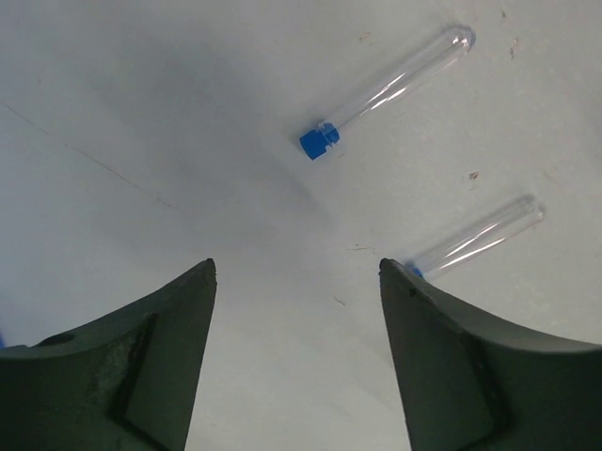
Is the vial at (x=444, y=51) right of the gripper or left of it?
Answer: Should be right.
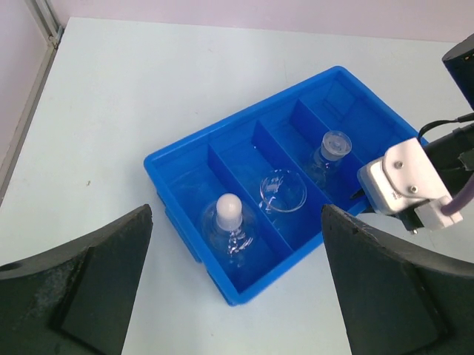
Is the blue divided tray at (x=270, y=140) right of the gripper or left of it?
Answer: Should be right.
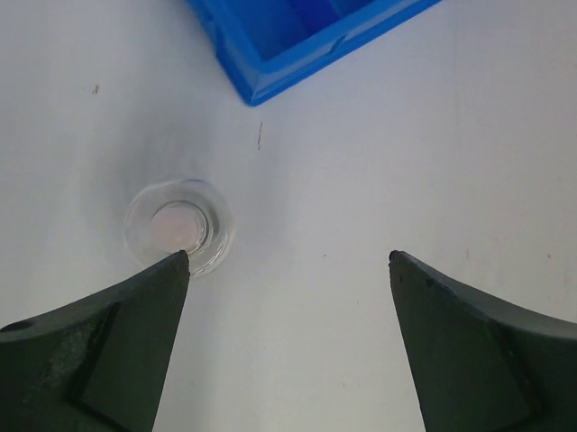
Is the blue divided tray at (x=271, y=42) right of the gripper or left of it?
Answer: Should be left.
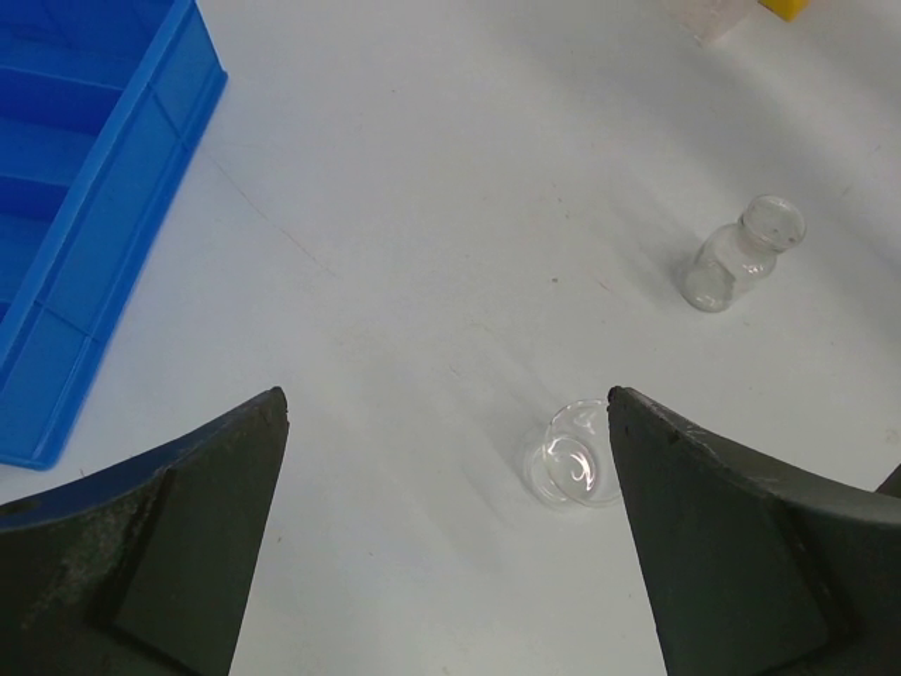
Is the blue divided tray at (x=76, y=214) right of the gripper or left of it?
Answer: Should be left.
